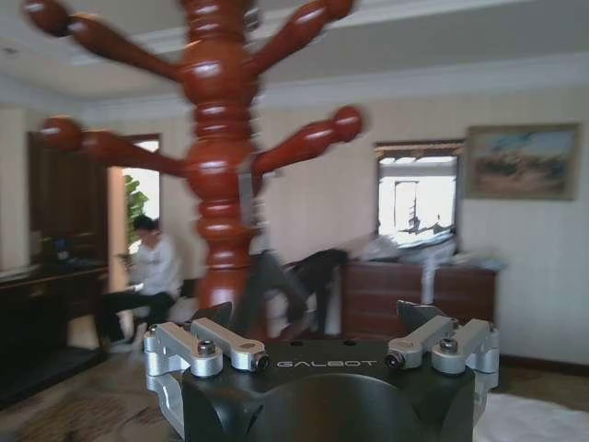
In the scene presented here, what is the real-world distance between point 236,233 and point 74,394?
2838 mm

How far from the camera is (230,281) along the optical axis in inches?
14.53

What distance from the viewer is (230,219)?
36.0cm

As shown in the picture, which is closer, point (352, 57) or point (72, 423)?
point (72, 423)

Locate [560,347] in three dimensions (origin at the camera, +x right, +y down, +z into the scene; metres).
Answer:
(2.139, 0.984, 2.914)

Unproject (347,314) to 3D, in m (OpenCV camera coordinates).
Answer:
(0.426, 0.733, 3.009)

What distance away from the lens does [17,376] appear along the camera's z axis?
2.538 meters

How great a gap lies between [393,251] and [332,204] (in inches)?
32.13

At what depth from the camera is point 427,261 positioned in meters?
2.732

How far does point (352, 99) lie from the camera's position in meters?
3.358

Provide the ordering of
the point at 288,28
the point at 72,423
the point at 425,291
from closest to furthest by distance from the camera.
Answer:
the point at 288,28, the point at 72,423, the point at 425,291

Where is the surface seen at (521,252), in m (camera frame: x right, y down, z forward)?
(1.864, 0.220, 2.980)

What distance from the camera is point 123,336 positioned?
324.9 cm

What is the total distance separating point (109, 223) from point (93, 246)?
0.342m

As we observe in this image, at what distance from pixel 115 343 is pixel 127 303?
0.369m

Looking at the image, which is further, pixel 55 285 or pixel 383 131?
pixel 383 131

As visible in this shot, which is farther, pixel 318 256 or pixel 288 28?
pixel 318 256

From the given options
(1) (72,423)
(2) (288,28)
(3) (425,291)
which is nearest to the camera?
(2) (288,28)

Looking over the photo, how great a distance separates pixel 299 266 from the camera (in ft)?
9.338

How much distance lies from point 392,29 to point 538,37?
1.049m

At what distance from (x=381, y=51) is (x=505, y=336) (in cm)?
253.4

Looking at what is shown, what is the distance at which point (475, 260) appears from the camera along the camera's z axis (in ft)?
8.788

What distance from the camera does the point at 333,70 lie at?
10.378ft
